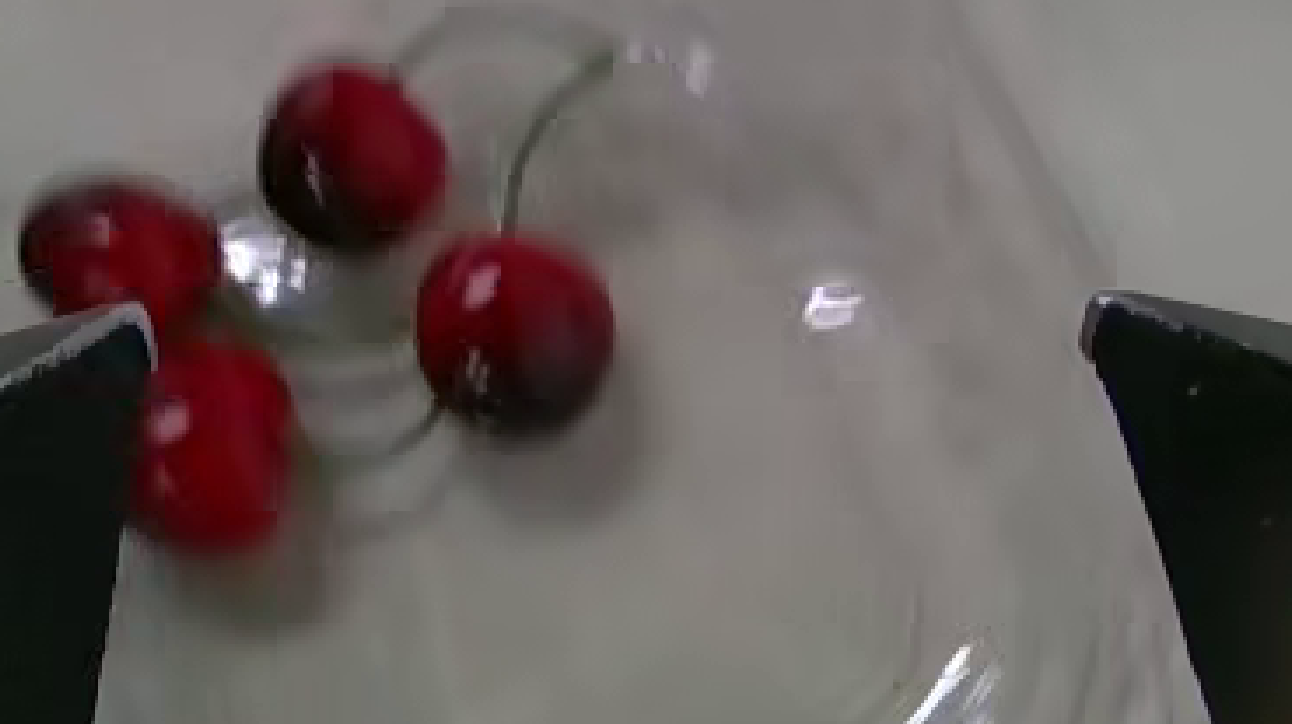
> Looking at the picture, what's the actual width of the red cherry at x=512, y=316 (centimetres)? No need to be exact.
3 cm.
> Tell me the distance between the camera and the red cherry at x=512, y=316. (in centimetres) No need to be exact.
20 cm.
